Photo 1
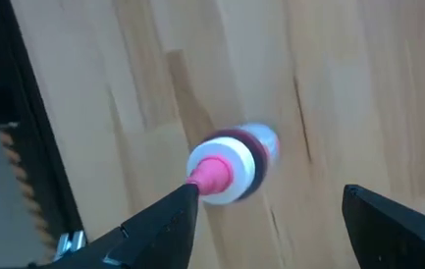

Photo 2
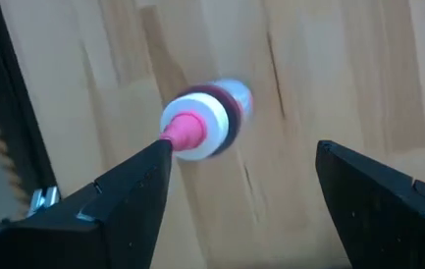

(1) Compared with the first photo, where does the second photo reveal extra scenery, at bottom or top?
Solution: bottom
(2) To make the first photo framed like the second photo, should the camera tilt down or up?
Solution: down
